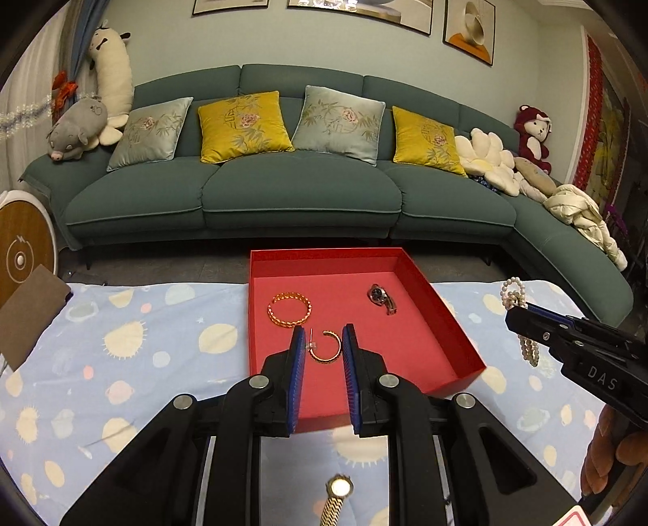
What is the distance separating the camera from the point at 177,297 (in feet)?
1.038

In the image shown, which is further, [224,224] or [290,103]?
[290,103]

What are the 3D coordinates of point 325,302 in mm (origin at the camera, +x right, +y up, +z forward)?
(-1, -42, 350)

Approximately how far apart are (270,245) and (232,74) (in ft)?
3.386

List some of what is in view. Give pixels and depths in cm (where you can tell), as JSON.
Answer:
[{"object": "gold bracelet", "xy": [290, 310]}, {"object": "gold hoop earring", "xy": [326, 347]}, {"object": "brown card", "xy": [28, 312]}, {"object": "pearl necklace", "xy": [528, 350]}, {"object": "green sofa", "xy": [300, 194], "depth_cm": 79.4}, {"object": "red tray", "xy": [442, 324], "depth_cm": 30.2}]

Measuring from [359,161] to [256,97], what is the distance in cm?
61.4

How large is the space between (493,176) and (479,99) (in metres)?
0.842

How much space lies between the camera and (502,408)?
222 mm

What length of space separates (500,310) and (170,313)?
0.532m

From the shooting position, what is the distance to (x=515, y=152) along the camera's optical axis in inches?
55.91

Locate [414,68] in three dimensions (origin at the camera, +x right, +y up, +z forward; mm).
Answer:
(583, 1334, 1162)

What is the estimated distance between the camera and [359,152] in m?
1.087

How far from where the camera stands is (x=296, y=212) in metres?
0.805

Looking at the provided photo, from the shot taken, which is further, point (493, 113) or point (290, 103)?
point (493, 113)

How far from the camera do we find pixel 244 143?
0.952 meters

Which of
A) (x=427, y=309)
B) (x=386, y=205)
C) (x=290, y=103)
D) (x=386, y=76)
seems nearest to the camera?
(x=427, y=309)

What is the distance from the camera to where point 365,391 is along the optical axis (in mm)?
73

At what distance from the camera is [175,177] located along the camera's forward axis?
2.506 feet
